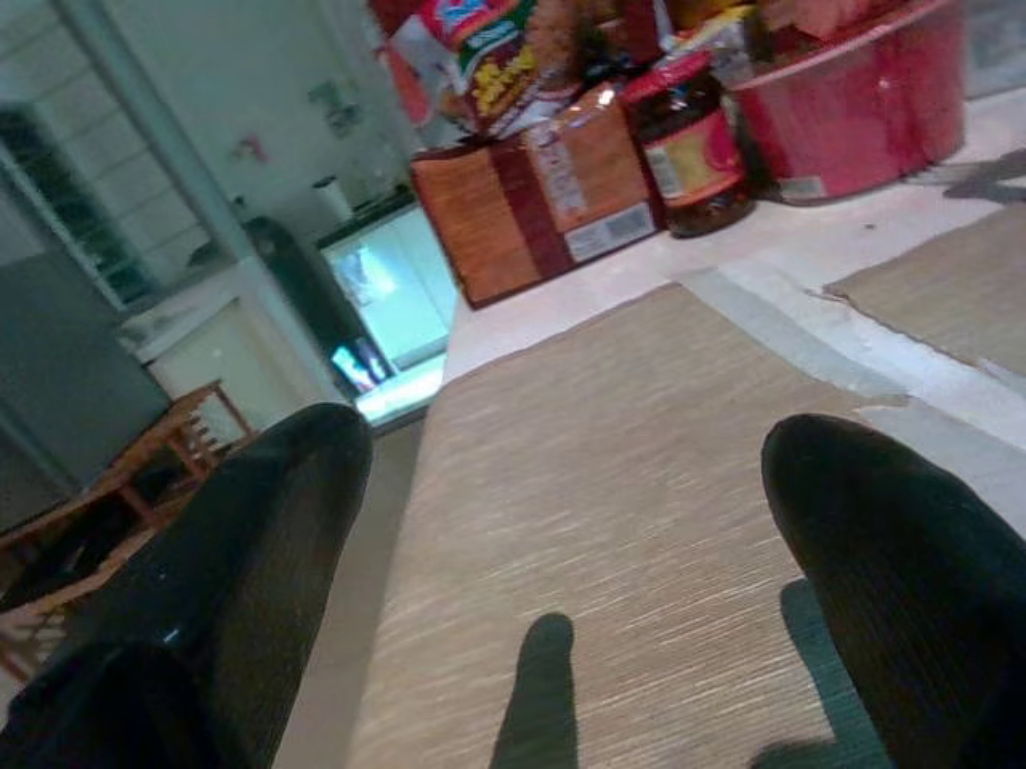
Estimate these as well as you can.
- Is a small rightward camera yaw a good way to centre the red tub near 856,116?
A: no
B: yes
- B: yes
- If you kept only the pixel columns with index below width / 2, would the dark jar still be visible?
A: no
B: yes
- A: no
